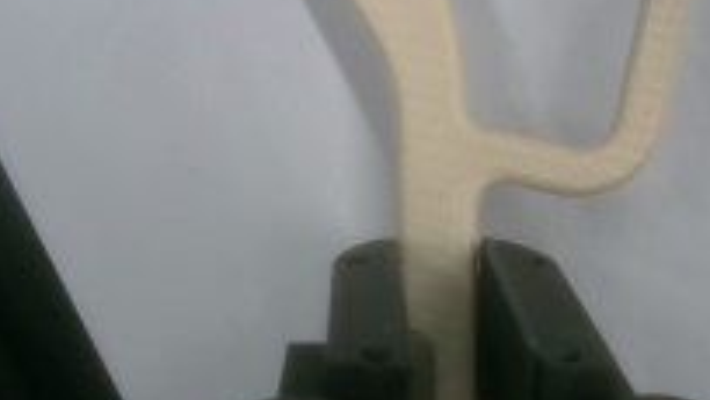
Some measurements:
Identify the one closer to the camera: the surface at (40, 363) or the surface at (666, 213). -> surface at (666, 213)
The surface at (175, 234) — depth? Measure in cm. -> 13.1
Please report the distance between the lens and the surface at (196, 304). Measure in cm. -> 13.0
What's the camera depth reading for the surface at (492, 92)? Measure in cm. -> 11.9
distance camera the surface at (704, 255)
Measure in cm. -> 12.3
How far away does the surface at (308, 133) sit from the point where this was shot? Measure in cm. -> 12.9
